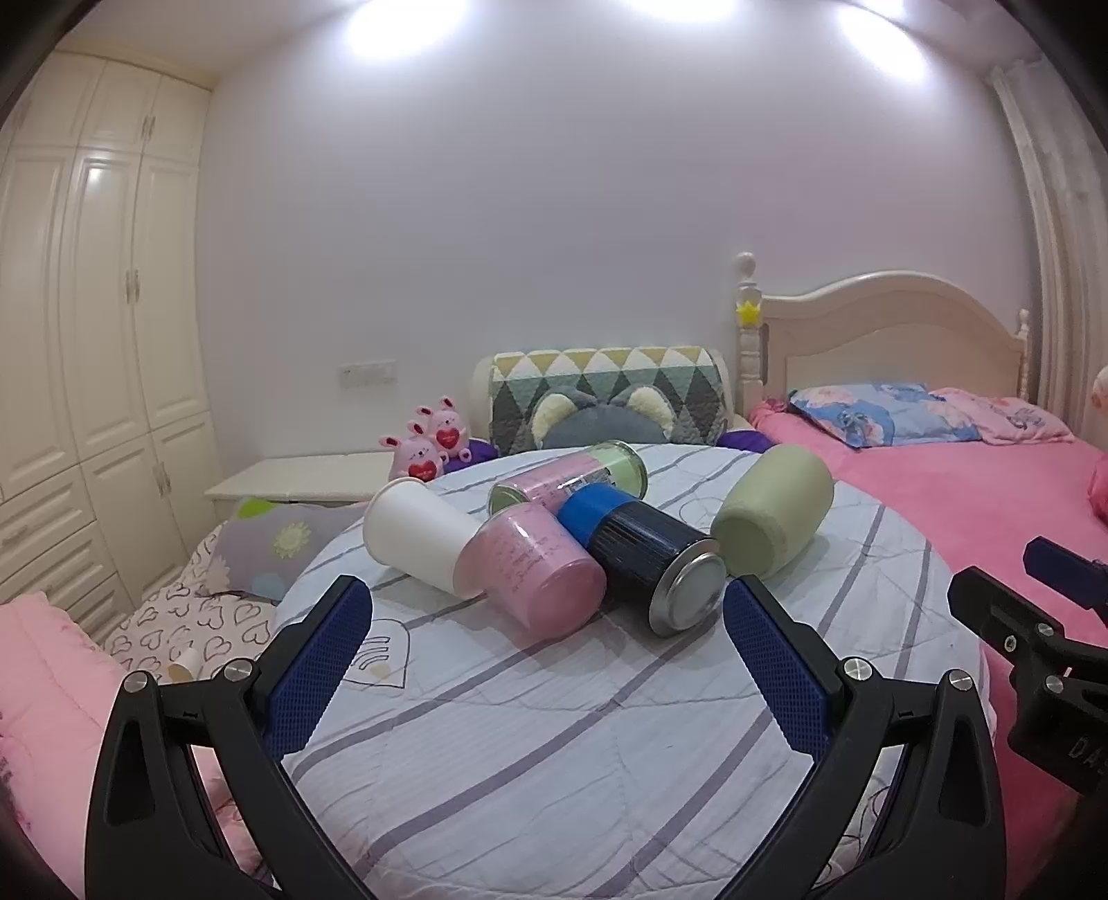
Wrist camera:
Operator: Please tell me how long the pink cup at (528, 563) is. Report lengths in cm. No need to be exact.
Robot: Roughly 9 cm.
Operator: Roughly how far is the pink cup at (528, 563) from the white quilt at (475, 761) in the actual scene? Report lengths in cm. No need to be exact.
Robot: Just about 11 cm.
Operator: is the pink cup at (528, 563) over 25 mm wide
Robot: yep
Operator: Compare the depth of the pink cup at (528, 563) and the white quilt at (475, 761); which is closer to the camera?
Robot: It looks like the white quilt is nearer.
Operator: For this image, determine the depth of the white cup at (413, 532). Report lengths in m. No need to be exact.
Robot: It's 0.27 m away.
